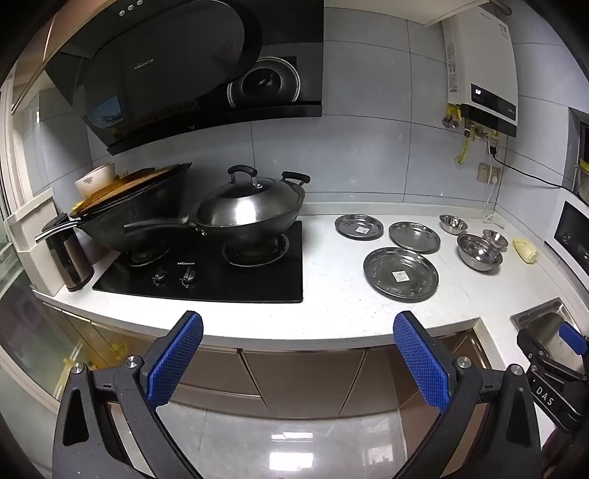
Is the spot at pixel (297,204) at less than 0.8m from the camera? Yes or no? Yes
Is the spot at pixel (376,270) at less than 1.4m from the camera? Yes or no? Yes
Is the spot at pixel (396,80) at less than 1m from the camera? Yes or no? Yes
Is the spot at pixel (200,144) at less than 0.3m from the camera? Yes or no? No
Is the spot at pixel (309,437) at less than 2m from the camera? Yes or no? Yes
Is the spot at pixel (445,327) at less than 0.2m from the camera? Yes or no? No
